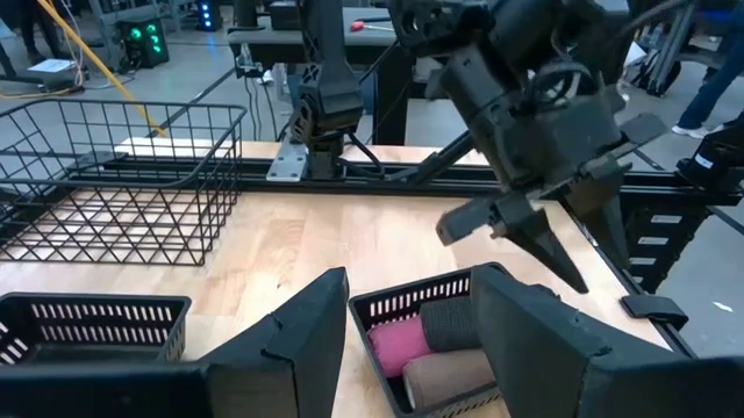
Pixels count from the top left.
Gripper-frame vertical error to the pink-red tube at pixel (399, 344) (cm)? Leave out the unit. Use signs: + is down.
15.0
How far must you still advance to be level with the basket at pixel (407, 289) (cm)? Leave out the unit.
19.7
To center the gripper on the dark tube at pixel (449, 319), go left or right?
right
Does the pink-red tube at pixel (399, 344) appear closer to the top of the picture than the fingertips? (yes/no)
No
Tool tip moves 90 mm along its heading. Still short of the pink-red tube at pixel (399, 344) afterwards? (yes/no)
Yes
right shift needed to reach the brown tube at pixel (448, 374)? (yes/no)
Yes
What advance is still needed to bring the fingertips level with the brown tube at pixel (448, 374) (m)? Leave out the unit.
0.130
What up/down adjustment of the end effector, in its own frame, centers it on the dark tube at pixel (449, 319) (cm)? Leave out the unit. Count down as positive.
12.9
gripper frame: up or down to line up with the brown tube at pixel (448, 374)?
down
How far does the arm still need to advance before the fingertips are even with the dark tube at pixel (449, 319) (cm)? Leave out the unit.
16.0
